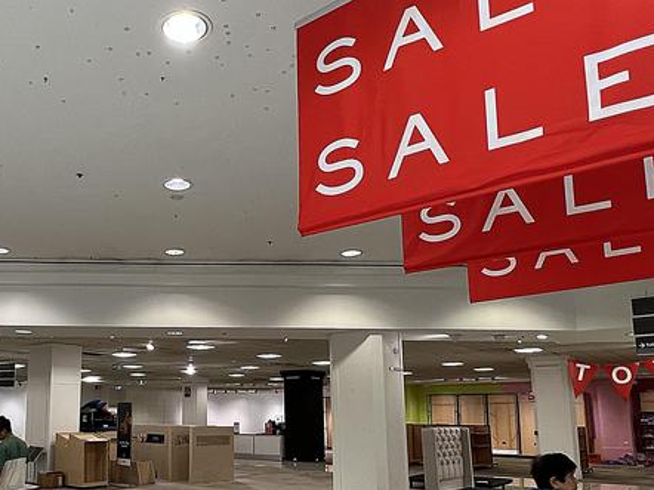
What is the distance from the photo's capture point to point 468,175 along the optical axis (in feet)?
5.71

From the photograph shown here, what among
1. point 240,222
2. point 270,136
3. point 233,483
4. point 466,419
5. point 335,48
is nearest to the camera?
point 335,48

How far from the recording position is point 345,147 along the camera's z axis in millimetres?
2008

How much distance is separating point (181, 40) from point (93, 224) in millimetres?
3313

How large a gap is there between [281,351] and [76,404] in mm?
4571

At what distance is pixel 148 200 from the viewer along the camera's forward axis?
5.54 meters

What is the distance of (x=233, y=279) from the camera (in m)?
8.11

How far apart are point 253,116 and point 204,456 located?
10965 mm

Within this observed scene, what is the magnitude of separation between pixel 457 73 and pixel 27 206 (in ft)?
15.7

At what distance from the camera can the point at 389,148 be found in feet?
6.29

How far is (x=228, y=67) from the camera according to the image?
11.9 feet

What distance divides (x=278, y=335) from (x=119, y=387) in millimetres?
16662

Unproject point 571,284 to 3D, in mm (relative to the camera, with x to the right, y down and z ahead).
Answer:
(1246, 257, 3786)

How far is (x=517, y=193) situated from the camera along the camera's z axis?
317 cm

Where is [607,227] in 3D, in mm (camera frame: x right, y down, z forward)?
(1081, -39, 2937)

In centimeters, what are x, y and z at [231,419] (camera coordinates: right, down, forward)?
(-467, 835, 2823)

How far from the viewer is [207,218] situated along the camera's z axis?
618cm

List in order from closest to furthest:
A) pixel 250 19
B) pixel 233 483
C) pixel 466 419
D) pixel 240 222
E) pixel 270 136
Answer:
pixel 250 19 < pixel 270 136 < pixel 240 222 < pixel 233 483 < pixel 466 419

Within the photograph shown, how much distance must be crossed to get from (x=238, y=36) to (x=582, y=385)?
36.7ft

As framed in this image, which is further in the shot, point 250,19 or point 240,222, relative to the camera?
point 240,222

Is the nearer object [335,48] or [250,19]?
[335,48]

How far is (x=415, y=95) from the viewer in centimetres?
192

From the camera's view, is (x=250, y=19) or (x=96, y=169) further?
(x=96, y=169)
